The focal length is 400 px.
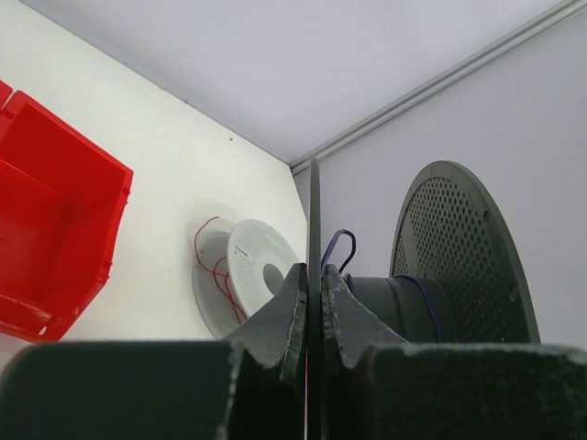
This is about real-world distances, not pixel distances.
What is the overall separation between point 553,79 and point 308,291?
843 millimetres

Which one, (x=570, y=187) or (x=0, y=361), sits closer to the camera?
(x=0, y=361)

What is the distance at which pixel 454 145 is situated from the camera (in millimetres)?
809

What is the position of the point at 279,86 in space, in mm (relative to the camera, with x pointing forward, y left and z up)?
(776, 26, 258)

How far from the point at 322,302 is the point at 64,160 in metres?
0.39

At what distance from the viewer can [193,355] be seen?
1.32 inches

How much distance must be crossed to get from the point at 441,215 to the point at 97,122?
49.7 centimetres

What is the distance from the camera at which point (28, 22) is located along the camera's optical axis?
1.705 ft

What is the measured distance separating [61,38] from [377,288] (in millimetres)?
578

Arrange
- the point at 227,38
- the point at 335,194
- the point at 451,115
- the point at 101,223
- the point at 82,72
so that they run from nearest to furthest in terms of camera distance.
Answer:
the point at 101,223 < the point at 82,72 < the point at 227,38 < the point at 451,115 < the point at 335,194

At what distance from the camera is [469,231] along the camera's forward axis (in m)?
0.15

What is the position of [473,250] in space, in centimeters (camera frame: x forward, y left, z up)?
(15.0, -7.1, -1.2)

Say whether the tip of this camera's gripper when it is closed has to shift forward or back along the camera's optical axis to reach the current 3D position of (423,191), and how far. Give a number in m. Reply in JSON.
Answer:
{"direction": "forward", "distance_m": 0.051}

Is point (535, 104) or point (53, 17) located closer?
point (53, 17)

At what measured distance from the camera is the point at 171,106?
2.275 feet

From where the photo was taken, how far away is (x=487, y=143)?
773 millimetres

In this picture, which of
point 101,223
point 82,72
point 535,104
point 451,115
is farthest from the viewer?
point 451,115

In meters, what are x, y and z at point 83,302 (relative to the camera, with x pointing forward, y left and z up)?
(0.335, 0.170, -0.068)

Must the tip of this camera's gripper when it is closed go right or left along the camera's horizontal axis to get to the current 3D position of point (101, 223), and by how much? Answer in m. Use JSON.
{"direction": "left", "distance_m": 0.190}

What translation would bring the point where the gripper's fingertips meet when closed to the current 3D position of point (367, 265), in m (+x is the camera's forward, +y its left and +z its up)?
(0.716, -0.153, -0.080)

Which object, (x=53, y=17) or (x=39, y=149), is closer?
(x=39, y=149)

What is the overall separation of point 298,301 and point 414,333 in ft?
0.27

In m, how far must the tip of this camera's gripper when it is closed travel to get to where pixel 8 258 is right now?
0.34

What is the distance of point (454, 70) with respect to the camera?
32.41 inches

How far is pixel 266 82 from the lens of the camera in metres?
0.76

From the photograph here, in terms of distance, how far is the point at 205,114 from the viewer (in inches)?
31.09

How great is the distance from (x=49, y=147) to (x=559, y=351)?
445 millimetres
